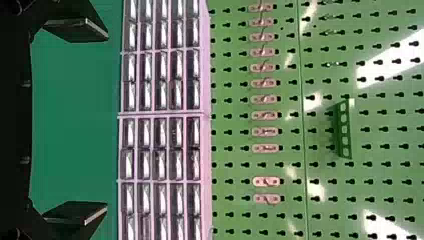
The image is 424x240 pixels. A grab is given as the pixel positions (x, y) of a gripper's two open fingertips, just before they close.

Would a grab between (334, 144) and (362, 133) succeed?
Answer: Yes

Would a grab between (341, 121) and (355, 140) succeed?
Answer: No

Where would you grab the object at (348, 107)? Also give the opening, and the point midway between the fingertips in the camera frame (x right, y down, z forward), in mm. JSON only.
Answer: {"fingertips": [[335, 120], [361, 123]], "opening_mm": 71, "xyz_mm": [374, -1, 592]}

